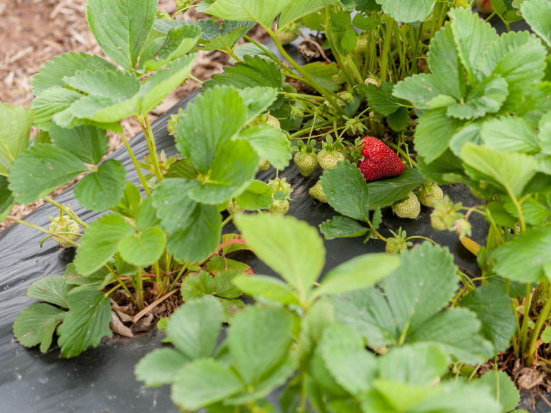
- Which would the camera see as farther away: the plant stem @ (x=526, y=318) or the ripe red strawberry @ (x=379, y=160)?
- The ripe red strawberry is the farther one.
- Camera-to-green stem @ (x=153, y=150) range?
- Around 49.5 centimetres.
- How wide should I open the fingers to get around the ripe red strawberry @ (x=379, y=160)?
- Something like 3.5 centimetres.
